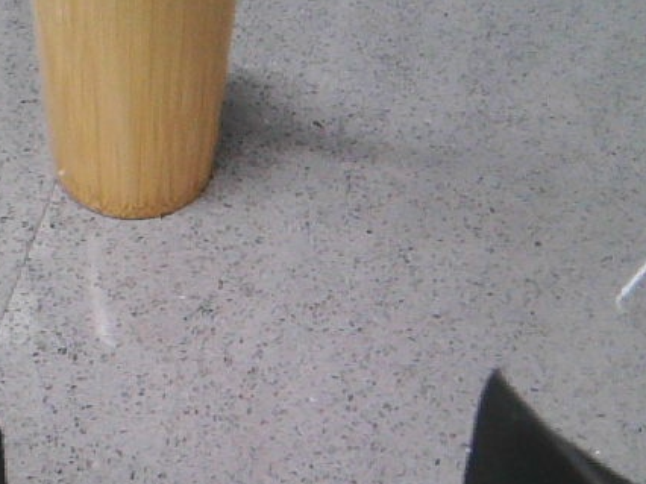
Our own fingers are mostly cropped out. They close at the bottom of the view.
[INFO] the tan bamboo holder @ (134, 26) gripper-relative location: left: 0.034 meters, up: 0.055 meters, forward: 0.179 meters
